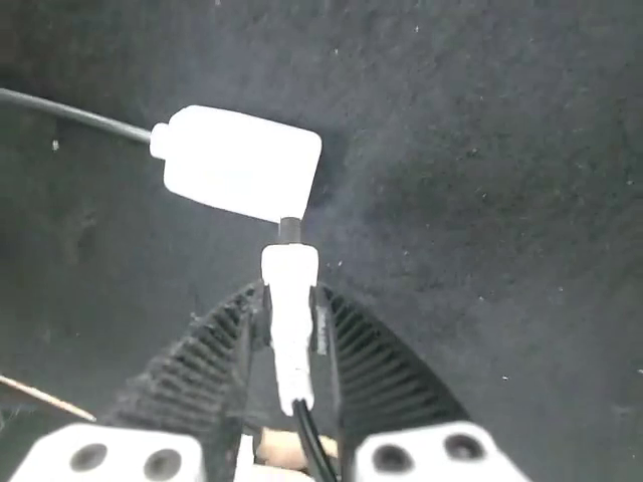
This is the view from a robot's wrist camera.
Query: Is the distance from the camera to the spot at (633, 318) smaller than the distance from the camera to the desk located at (502, 151)? Answer yes or no.
Result: no
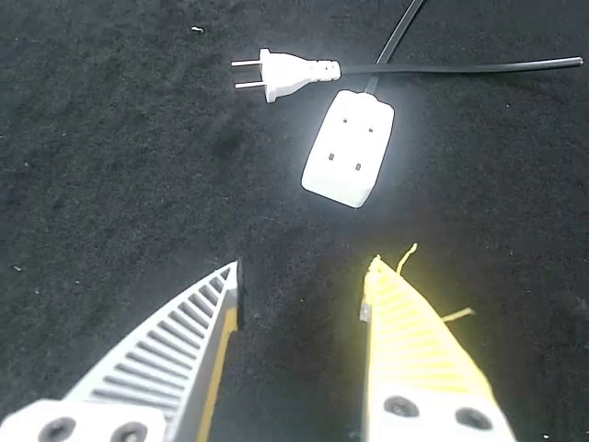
Query: Is the distance from the camera to the spot at (513, 155) smaller than the distance from the camera to the white outlet block located at (349, 161)? Answer yes or no.
Result: no
